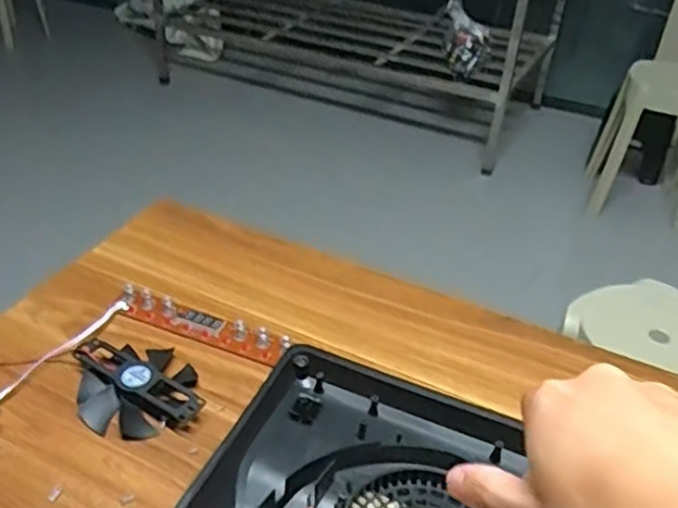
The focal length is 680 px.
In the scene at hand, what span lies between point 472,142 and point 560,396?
235.1 centimetres

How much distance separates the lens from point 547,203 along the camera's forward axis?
241.1 centimetres

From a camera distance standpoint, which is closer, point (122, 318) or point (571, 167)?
point (122, 318)

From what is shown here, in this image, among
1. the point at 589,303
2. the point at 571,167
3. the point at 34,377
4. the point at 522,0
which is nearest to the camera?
the point at 34,377

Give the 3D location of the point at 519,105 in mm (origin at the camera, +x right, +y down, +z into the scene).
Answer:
(669, -553, 2597)

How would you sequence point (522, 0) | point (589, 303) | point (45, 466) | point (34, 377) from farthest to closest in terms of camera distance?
point (522, 0)
point (589, 303)
point (34, 377)
point (45, 466)

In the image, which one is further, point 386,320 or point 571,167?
point 571,167

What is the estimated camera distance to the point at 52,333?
67.0cm

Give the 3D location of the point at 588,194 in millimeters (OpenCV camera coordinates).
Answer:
(828, -198, 2338)

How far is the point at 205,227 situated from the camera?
0.82 m

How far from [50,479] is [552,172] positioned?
220.5 cm

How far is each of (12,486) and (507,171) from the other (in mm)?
2223

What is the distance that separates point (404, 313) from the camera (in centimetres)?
71.7

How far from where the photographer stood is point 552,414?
27.2 cm

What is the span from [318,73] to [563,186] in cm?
103.8

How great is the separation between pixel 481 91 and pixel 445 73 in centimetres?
14.0

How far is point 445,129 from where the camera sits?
2.60m

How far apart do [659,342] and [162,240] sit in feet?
2.75

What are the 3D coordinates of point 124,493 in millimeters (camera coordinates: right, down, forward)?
(-167, 187, 522)

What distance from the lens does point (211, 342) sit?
2.161 feet

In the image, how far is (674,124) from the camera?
243.2 cm

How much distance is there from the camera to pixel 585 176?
2.37 meters

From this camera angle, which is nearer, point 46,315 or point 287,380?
point 287,380
